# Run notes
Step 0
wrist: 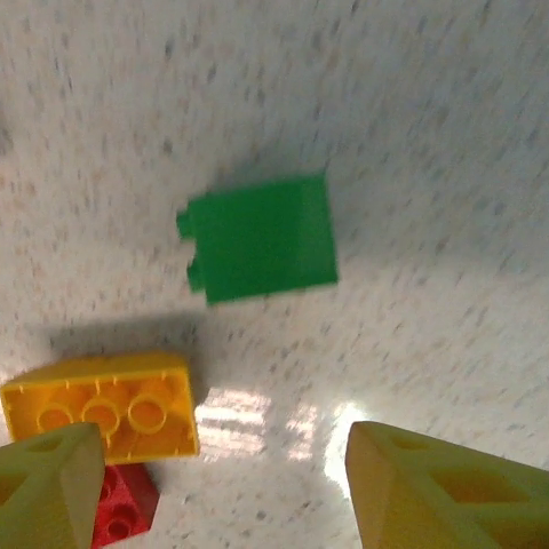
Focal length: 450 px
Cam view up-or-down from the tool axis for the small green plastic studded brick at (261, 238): up
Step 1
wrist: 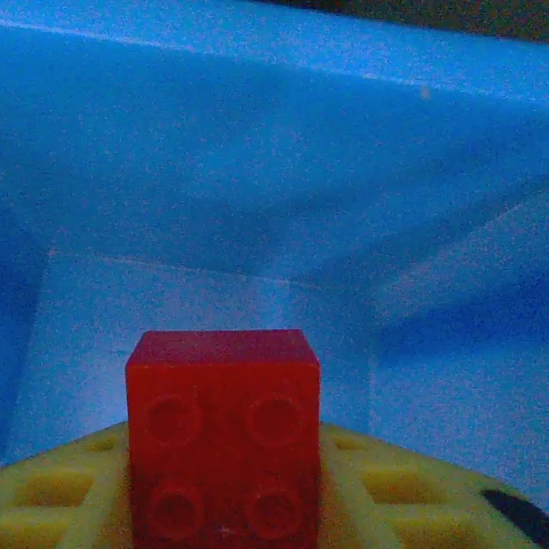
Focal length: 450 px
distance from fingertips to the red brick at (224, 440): 2.1 cm
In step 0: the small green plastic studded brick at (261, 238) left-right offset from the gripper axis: right by 1.0 cm
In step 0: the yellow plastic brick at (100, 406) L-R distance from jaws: left by 4.2 cm
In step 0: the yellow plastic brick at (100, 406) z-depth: 15.3 cm
